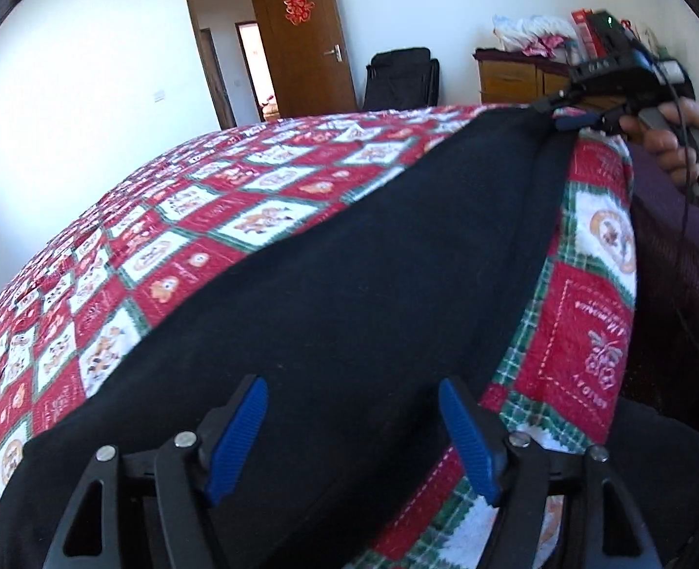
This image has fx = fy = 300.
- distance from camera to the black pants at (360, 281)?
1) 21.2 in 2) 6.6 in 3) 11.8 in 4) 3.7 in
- 2)
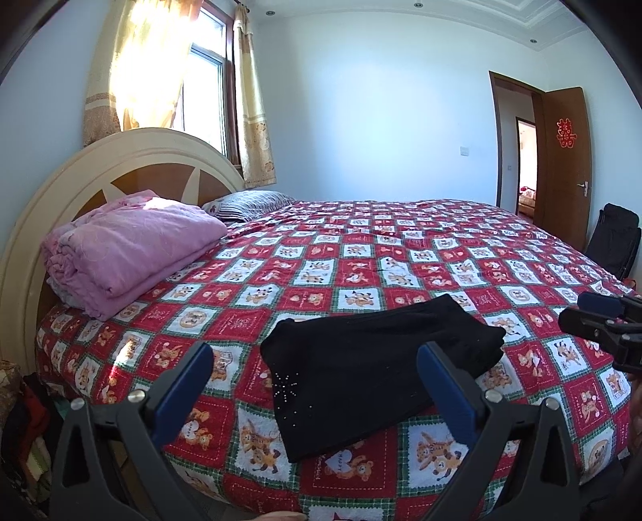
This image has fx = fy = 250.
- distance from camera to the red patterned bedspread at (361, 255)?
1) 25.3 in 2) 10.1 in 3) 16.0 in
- 1)
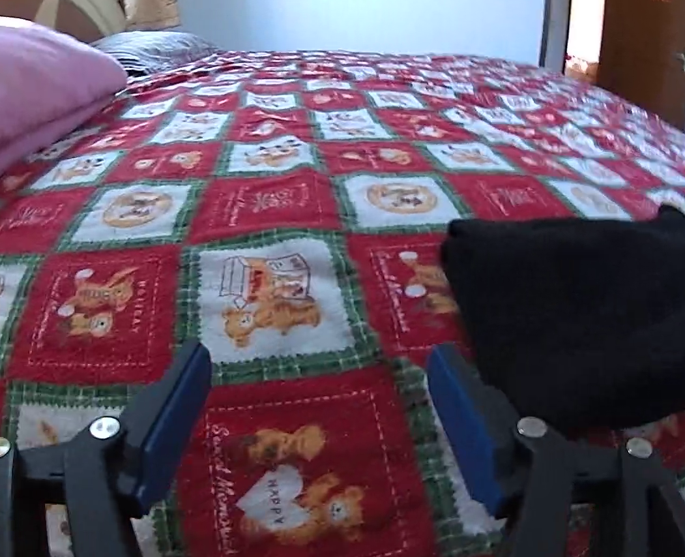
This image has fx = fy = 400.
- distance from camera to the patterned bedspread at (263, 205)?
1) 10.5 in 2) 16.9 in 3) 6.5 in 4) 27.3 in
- 1)
